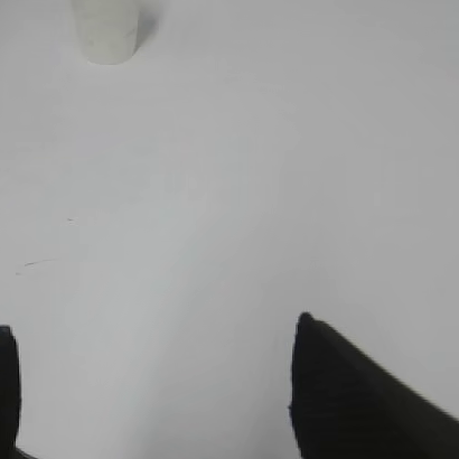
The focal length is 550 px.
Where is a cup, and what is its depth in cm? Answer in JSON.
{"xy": [105, 25], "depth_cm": 47.9}
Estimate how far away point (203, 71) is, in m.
0.515
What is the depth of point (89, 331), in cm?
35.8
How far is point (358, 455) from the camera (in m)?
0.088
